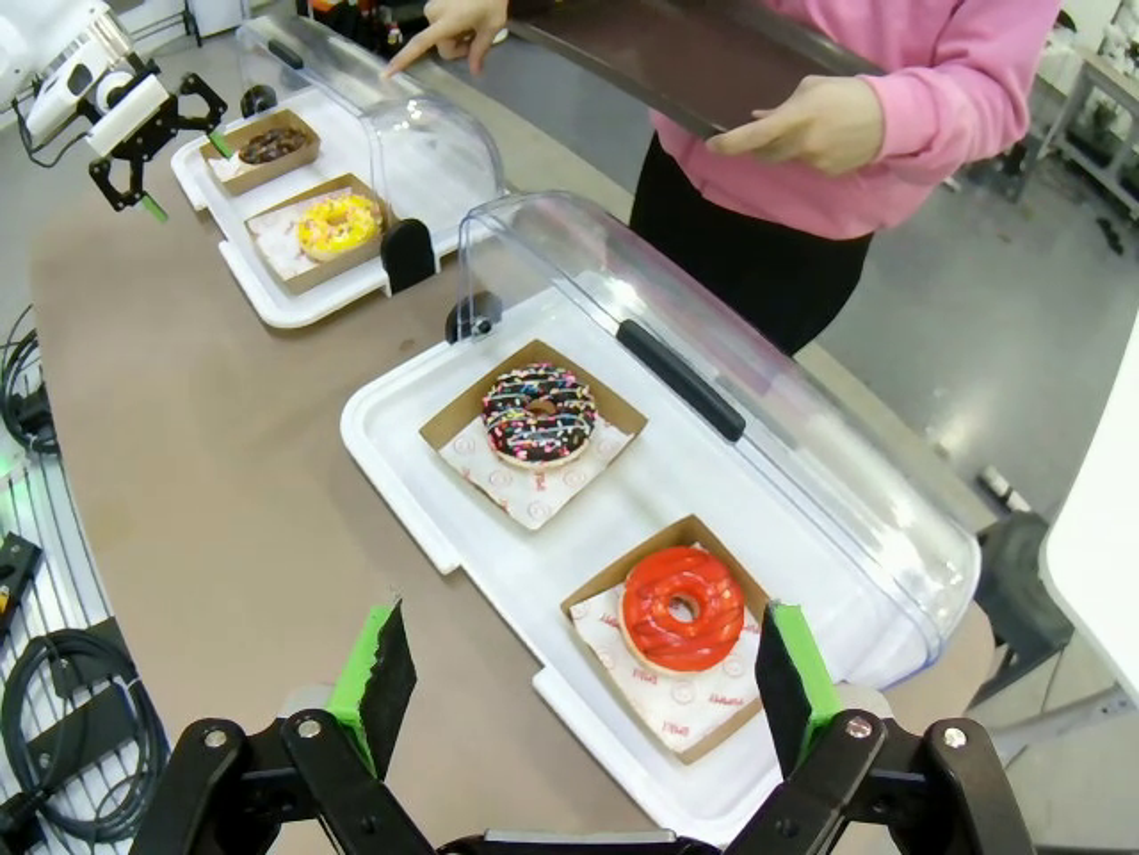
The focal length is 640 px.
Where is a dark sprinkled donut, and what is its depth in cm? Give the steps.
Location: (540, 410)
Edges: (483, 415), (597, 415)
Apparent span = 597 - 483 = 114 px
Real span: about 9.2 cm
Distance = focal length * real span / apparent span = 640 * 9.2 / 114 = 51.6 cm
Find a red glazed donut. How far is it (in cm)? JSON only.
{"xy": [686, 574], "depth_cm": 45.2}
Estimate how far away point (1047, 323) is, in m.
2.156
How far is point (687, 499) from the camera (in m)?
0.527
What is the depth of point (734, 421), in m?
0.332
